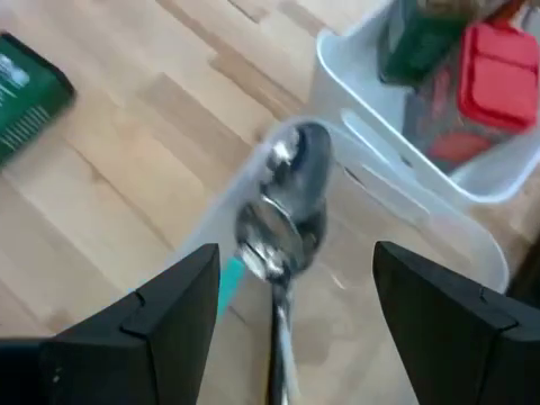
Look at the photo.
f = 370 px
How far into the scene is the point at x=20, y=150, counting from the camera?
about 25.3 cm

How far into the scene is the point at x=213, y=78, counting from the camera?
about 28.7 cm

How far into the scene is the point at x=533, y=231, counting from the camera?
about 27.7 cm

How far into the scene is the point at x=86, y=65, counting from the camera?
about 27.9 cm

How far into the scene is the point at x=271, y=198, counting from the camera?
about 18.7 cm

How far into the scene is the point at x=252, y=234, counting from the camera?
about 18.6 cm

